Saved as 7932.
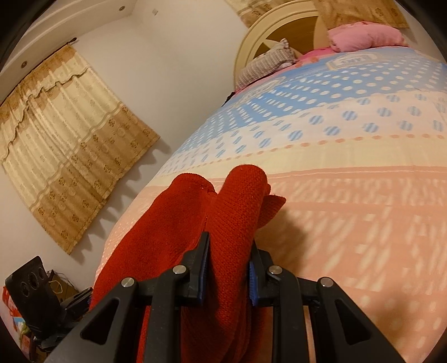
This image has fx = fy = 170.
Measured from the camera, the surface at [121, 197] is 1.5 m away.
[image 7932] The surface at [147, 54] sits 1.5 m from the camera.
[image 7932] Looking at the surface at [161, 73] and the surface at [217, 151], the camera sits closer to the surface at [217, 151].
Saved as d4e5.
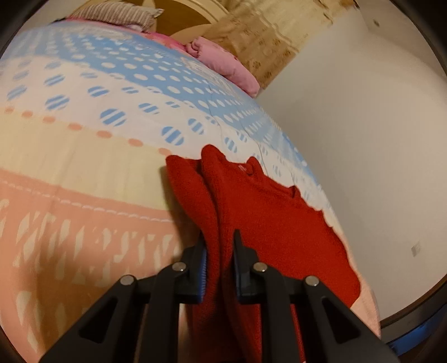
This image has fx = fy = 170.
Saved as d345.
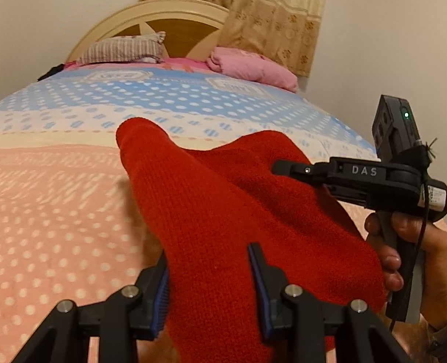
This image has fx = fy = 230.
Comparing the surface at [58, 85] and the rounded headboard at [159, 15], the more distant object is the rounded headboard at [159, 15].
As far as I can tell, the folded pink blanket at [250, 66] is 1.3 m from the camera.
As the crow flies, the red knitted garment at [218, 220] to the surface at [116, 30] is 1.9 m.
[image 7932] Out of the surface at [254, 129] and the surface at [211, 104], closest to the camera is the surface at [254, 129].
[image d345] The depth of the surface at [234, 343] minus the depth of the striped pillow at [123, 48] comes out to -1.1 m.
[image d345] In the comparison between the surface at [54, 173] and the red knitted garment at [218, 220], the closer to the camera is the red knitted garment at [218, 220].
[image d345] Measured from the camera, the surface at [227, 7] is 1.4 m away.
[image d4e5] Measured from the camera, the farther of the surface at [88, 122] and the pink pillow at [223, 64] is the pink pillow at [223, 64].
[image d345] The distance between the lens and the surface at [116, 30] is 1.3 m.
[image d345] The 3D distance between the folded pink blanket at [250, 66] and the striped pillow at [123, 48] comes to 0.9 m.
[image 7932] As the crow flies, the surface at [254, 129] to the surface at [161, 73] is 2.0 m.
